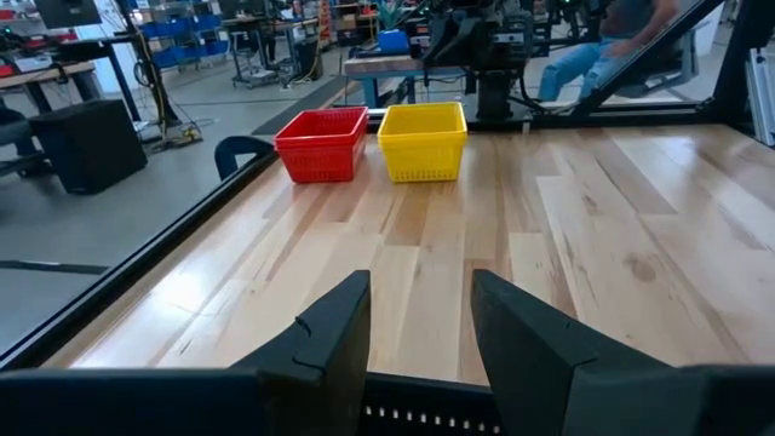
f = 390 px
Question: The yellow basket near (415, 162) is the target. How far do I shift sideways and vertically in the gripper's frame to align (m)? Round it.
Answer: right 0.02, then down 0.05

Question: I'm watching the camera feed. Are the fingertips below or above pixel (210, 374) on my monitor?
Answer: above

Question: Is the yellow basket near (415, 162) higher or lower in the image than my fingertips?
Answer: higher

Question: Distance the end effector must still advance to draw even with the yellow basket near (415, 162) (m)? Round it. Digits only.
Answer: 0.42

